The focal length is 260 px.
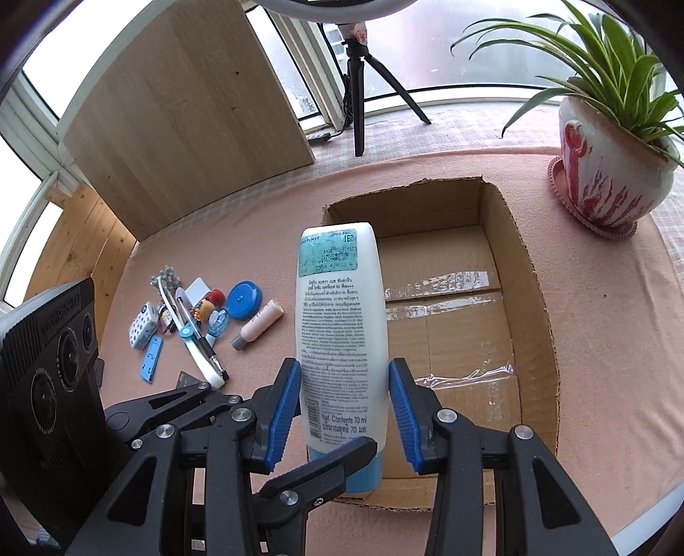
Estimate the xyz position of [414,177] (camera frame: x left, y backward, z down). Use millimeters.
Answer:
(-95, -317, -159)

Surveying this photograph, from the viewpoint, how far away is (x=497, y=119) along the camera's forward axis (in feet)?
1.079

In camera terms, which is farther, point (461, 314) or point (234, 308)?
point (234, 308)

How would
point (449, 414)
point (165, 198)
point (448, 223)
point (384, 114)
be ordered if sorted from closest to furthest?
point (449, 414)
point (448, 223)
point (384, 114)
point (165, 198)

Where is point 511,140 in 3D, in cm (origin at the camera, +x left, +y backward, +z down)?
(-26.7, -29.9, -24.7)

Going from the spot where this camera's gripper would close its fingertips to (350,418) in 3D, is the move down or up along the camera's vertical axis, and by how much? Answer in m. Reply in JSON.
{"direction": "down", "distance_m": 0.019}

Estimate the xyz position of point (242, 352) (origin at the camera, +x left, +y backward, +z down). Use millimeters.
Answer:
(119, -290, 66)

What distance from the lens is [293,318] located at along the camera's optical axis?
28.7 cm

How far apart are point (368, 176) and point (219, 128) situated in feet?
0.895

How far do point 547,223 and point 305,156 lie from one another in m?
0.376

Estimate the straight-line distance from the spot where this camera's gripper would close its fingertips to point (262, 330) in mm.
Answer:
178

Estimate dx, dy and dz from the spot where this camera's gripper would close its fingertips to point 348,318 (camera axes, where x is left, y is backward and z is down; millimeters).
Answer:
(-1, 17, -27)

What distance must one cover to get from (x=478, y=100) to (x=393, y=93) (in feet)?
0.568

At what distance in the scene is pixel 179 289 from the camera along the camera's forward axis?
340 millimetres

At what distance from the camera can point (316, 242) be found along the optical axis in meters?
0.120

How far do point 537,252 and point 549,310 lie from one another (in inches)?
2.59

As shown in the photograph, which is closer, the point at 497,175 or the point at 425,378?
the point at 425,378

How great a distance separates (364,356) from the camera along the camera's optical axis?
0.111 metres

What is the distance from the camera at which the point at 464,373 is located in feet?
0.656

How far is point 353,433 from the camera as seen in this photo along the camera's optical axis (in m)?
0.110

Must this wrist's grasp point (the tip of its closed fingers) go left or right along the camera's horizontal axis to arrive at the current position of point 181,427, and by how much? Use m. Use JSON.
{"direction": "left", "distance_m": 0.081}

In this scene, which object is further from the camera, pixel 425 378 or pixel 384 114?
pixel 384 114

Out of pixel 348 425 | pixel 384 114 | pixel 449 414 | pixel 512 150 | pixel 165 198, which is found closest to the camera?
pixel 449 414

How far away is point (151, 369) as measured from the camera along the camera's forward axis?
1.081ft

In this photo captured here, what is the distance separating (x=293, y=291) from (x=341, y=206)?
4.40 inches

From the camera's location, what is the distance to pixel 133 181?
16.13 inches
